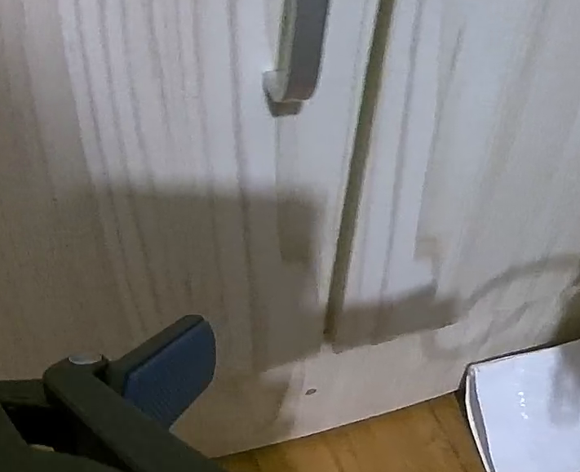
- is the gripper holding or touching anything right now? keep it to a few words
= nothing that i can see
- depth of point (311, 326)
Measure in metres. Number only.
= 0.303
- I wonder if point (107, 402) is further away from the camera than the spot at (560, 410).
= No.
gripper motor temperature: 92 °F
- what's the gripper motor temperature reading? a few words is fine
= 92 °F
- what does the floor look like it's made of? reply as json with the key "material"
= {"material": "wood"}
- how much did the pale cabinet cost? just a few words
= can't tell from a photo
